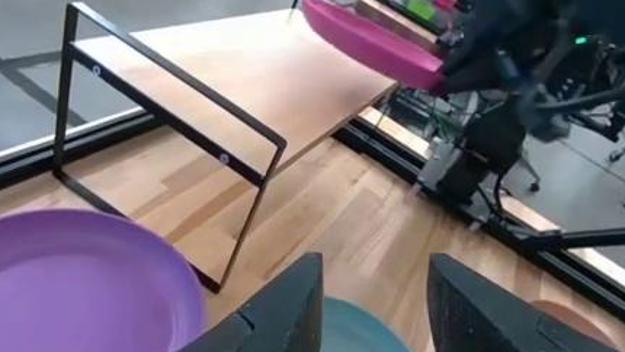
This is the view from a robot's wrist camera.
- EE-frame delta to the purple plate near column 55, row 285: 23 cm to the left, 14 cm down, 22 cm forward
